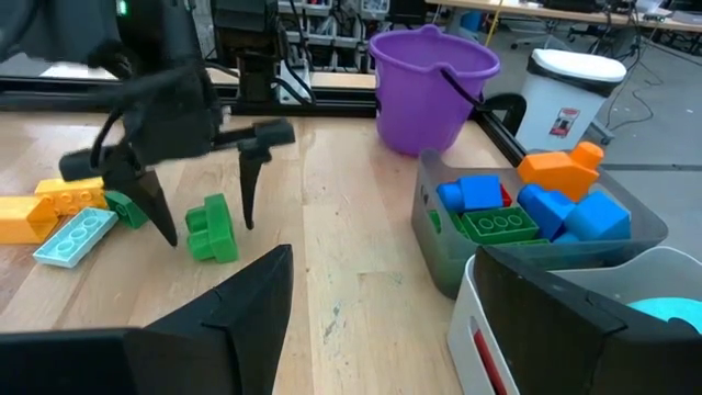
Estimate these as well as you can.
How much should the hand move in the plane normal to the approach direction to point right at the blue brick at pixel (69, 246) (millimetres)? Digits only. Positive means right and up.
-258, -91
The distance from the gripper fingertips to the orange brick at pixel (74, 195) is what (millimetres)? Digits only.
354
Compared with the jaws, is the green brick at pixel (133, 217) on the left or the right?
left
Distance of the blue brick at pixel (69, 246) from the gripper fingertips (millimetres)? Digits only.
327
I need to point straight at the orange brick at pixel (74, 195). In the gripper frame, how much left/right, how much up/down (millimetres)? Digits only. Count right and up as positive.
-274, -58
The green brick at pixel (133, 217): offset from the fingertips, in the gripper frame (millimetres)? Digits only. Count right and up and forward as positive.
-222, -81, 217
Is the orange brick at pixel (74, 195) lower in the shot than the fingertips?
no
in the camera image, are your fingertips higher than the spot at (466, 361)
yes
